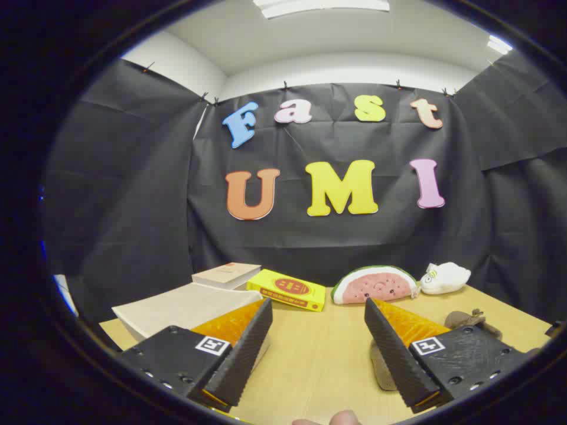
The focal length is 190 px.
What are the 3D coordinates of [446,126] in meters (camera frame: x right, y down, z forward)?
(0.965, -0.645, 0.726)

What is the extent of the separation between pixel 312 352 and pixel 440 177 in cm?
107.8

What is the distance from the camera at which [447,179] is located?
741mm

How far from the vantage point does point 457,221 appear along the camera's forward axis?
707 millimetres

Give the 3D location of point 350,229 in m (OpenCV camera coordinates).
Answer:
(0.323, 0.098, 0.881)

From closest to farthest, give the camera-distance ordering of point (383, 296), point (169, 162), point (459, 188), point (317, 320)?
1. point (317, 320)
2. point (383, 296)
3. point (459, 188)
4. point (169, 162)

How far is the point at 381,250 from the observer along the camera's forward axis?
825mm

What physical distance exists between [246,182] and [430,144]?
3.630 feet

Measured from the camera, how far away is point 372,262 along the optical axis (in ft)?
2.727

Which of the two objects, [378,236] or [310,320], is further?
[378,236]

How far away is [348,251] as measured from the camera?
34.10 inches

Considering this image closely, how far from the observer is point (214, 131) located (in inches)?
45.43

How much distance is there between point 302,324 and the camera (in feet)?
1.429

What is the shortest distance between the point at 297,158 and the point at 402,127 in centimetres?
65.3

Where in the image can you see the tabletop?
[320,360]

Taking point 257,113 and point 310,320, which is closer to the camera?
point 310,320

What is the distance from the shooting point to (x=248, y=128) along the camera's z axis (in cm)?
111.8

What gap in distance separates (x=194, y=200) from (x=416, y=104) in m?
1.584

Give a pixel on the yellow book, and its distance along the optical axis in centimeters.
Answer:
[287, 289], 58.6 centimeters

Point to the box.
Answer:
(184, 307)
